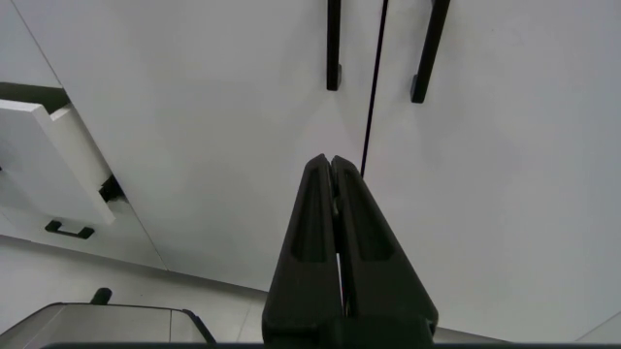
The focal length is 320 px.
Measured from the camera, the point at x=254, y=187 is 0.43 metres away.
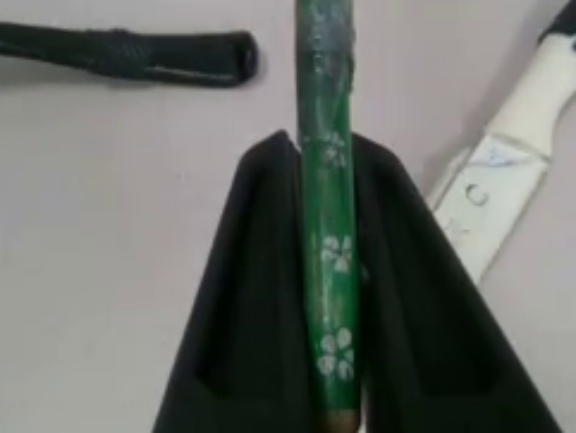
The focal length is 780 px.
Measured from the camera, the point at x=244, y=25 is 0.25 metres away.
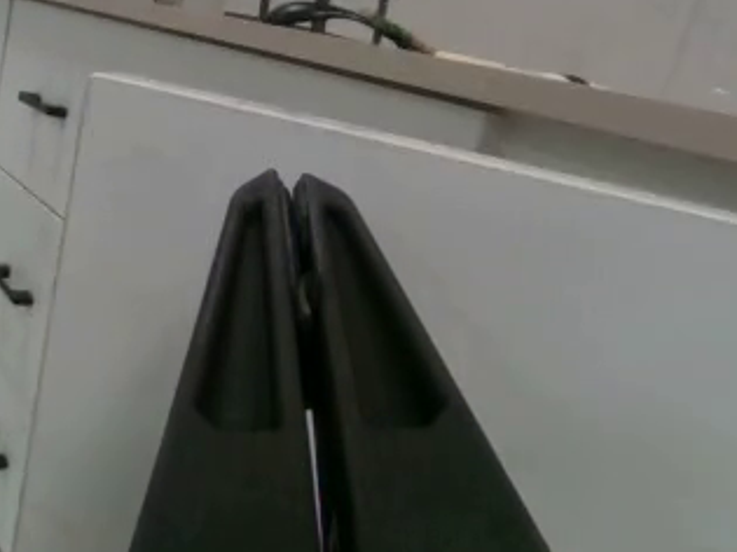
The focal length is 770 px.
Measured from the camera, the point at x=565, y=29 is 1.09 metres away.
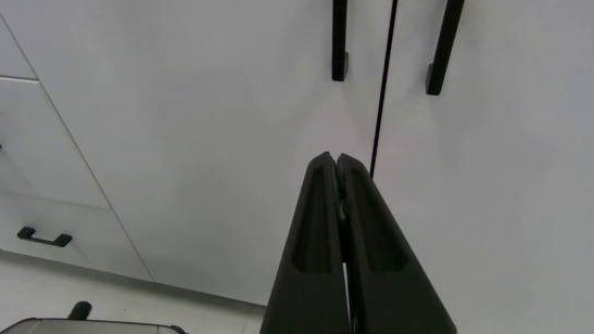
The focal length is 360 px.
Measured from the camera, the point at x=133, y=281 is 0.79 metres away.
